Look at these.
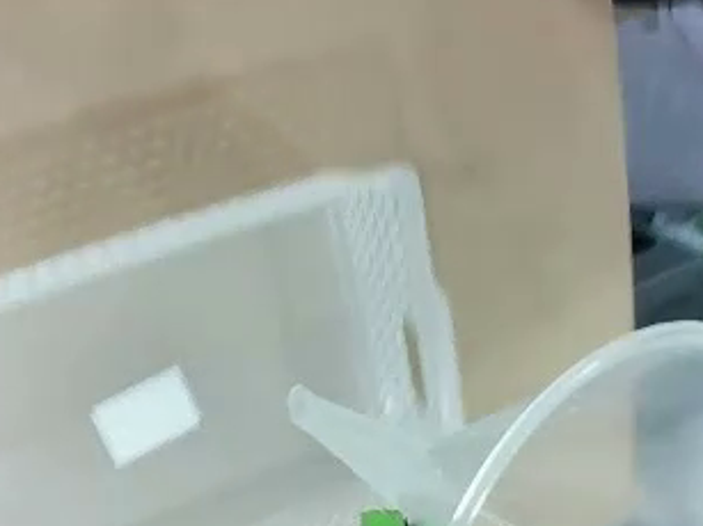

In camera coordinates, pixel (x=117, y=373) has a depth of 41.1 cm.
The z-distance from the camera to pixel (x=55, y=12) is 36.1 cm.
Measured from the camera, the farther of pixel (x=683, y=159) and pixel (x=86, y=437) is pixel (x=683, y=159).
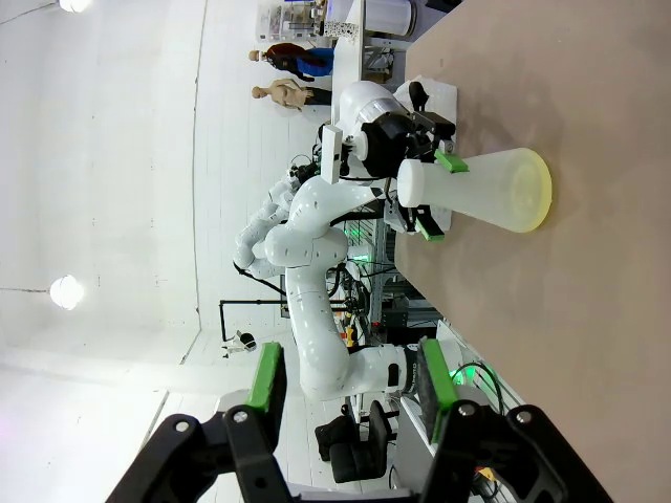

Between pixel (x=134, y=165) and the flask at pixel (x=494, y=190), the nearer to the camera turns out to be the flask at pixel (x=494, y=190).
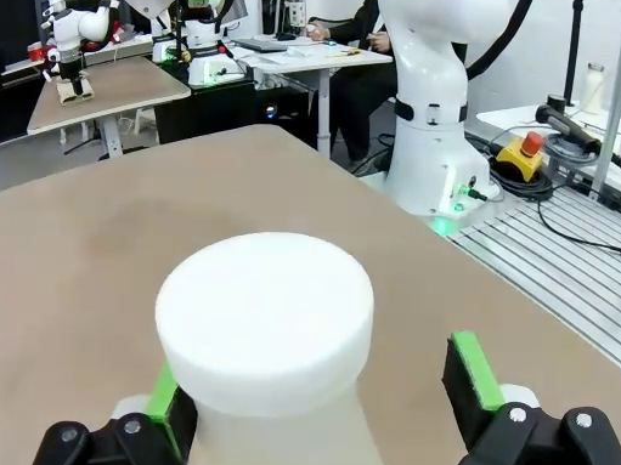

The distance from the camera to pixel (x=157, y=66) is 193.0 cm.
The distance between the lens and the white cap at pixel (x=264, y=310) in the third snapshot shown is 10.2 cm.
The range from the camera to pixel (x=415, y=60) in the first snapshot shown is 44.5 cm.
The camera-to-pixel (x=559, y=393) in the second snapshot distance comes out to 35.6 cm.
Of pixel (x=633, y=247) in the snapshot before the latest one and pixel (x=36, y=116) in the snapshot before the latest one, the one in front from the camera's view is pixel (x=633, y=247) in the snapshot before the latest one.
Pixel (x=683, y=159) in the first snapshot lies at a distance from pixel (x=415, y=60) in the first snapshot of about 151.9 cm.
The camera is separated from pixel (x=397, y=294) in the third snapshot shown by 35.4 cm.
